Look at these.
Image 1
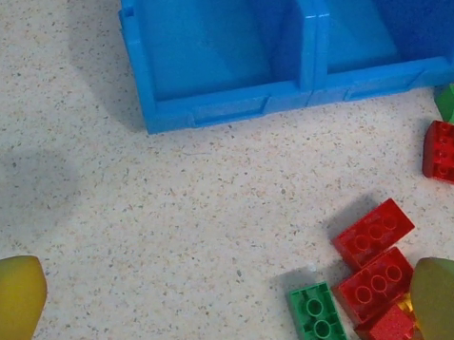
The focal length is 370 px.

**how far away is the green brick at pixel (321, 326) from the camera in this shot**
around 28.9 centimetres

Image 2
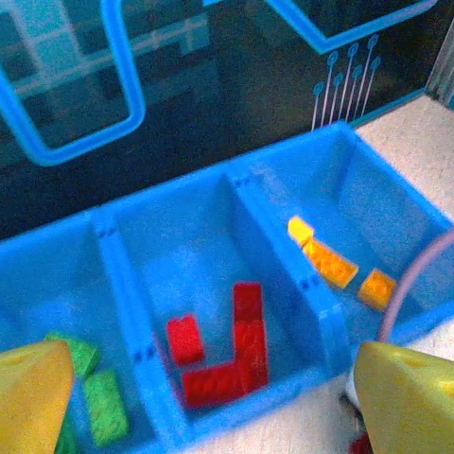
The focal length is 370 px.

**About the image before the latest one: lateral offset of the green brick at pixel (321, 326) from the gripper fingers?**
7.5 centimetres to the right

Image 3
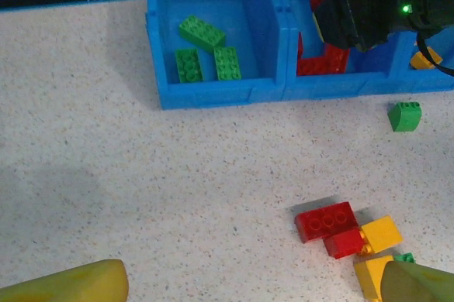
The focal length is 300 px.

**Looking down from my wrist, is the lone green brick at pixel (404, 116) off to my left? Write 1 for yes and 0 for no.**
0

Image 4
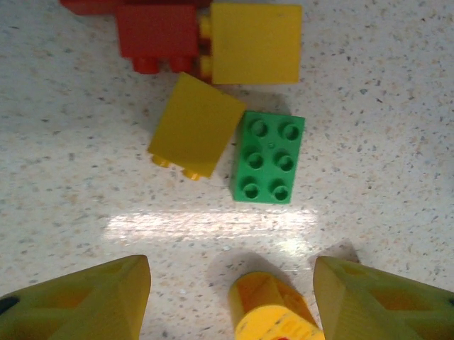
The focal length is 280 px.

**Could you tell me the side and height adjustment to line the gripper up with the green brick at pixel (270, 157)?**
2.0 centimetres to the right, then 1.4 centimetres up

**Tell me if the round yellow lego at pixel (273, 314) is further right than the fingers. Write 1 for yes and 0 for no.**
1

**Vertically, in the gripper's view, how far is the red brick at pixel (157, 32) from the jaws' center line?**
7.2 centimetres up

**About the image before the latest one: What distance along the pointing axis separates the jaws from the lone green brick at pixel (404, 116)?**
around 33.4 centimetres

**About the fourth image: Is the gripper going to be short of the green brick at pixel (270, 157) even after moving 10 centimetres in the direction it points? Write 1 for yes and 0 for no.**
0

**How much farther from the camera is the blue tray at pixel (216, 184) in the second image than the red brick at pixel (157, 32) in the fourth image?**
30.9 centimetres

